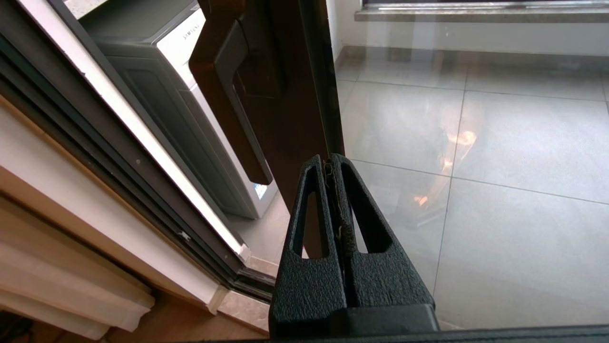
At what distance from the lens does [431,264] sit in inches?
42.81

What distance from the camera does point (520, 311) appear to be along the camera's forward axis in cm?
94.5

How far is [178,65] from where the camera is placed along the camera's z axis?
30.94 inches

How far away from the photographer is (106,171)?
658 millimetres

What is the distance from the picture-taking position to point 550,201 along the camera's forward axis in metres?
1.131

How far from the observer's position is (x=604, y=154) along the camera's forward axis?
3.929 ft

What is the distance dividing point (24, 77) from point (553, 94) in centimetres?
192.5

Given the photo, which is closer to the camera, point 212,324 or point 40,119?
point 40,119

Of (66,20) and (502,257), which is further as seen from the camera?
(502,257)

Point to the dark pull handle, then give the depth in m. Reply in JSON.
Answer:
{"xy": [228, 95], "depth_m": 0.198}

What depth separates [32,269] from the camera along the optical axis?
0.801 metres

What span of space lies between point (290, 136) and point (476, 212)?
3.665 feet

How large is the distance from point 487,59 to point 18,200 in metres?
2.065

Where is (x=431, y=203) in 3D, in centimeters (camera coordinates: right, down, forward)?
(51.2, 12.1, 123.1)

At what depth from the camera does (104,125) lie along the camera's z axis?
0.636 m

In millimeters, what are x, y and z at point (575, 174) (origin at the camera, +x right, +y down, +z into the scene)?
(1062, 2, 1174)

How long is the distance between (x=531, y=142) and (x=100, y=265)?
5.749 feet

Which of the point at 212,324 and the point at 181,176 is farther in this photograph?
the point at 212,324
